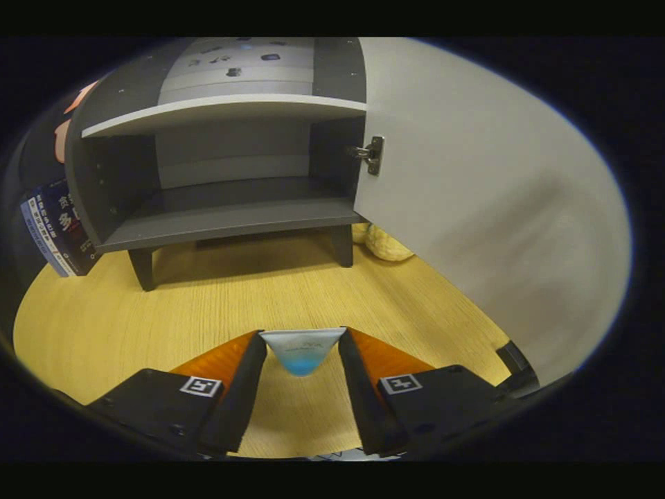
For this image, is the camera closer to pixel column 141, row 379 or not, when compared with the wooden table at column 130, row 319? yes
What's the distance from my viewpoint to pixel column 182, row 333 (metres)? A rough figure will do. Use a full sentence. In this image, the depth of pixel column 182, row 333 is roughly 0.21 m.
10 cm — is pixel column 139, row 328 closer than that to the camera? no
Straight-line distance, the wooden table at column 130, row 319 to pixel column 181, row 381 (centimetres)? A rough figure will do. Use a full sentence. Going straight from the wooden table at column 130, row 319 to pixel column 181, row 381 covers 25 cm.
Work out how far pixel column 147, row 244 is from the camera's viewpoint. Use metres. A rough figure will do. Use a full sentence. The distance between the lens and pixel column 147, row 244 is 0.22 m.
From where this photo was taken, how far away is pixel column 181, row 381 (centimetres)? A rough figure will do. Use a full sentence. Pixel column 181, row 381 appears at a camera distance of 6 cm.
